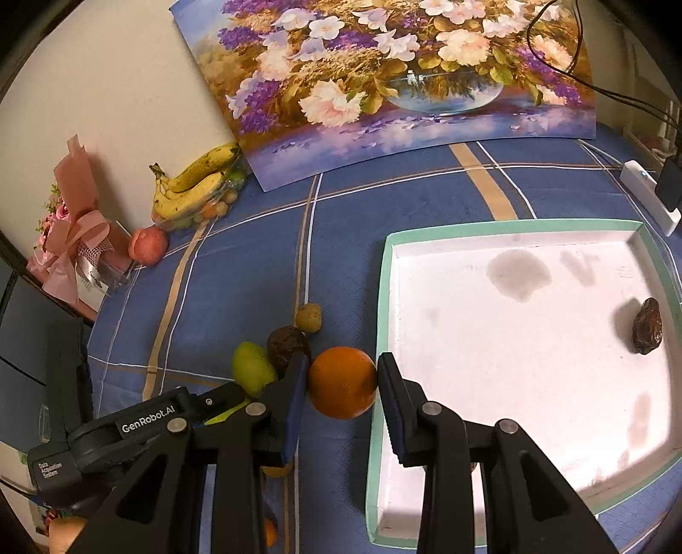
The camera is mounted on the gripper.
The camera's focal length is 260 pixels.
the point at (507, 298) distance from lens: 17.4cm
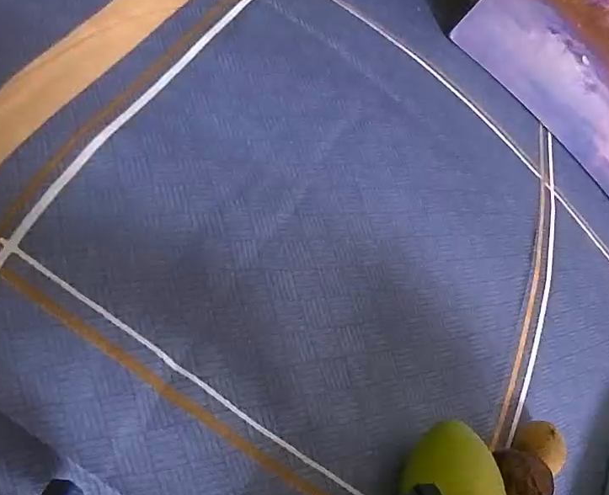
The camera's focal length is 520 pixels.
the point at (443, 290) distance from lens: 21.0cm
